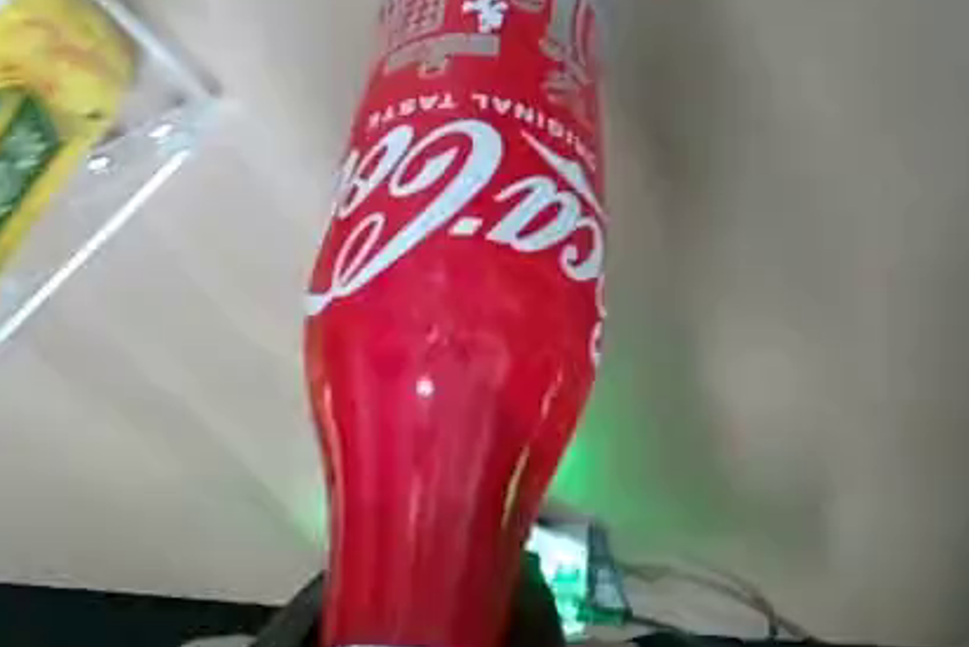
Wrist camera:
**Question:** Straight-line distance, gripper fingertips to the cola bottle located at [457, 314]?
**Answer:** Around 5.3 centimetres

